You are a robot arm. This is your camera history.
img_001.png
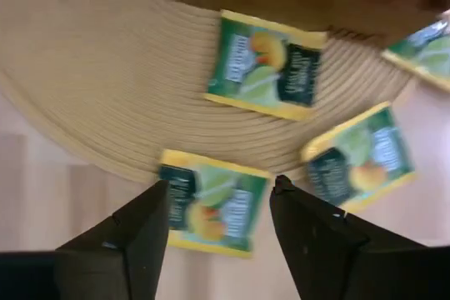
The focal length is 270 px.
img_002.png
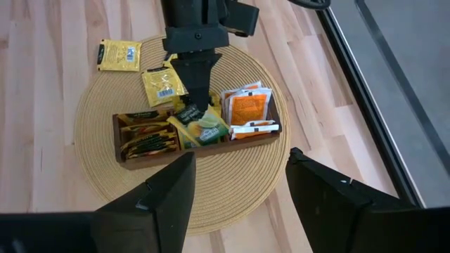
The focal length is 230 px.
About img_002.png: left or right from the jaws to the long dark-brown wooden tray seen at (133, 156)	Left
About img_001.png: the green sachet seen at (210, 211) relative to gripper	Left: 0.1 in, down: 1.9 in, forward: 2.4 in
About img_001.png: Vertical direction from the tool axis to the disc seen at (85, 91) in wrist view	Up
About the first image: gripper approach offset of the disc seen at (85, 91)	3.6 in
